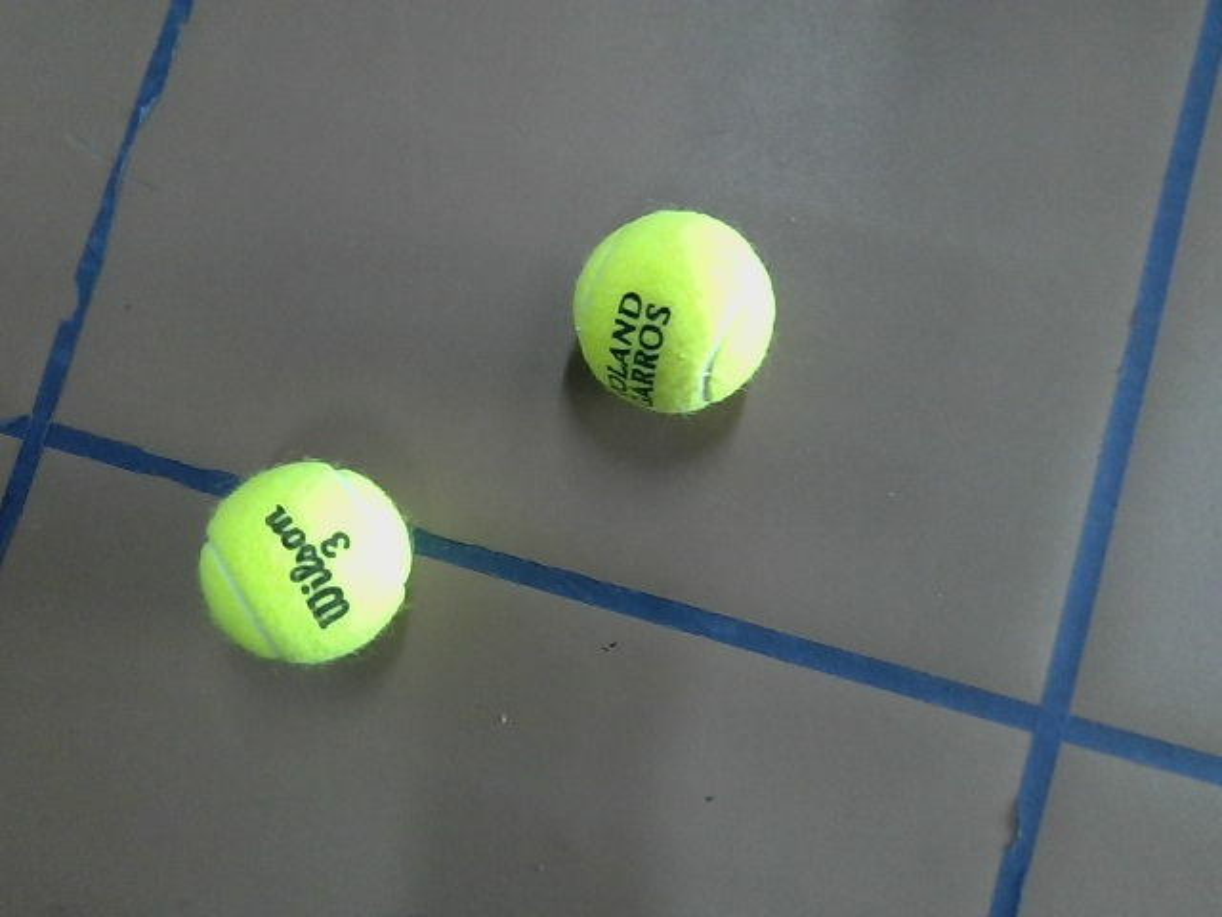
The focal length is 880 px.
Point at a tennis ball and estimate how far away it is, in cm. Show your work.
Position in the image: (308, 549)
Edge pixels: (206, 538), (403, 587)
Apparent size = sqrt((403 - 206)**2 + (587 - 538)**2) = 203 px
Actual size ~ 6.4 cm
Distance from the camera = focal length * actual size / apparent size = 880 * 6.4 / 203 = 27.7 cm
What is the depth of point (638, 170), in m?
0.34
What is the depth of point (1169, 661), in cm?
31.6
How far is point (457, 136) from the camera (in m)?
0.35
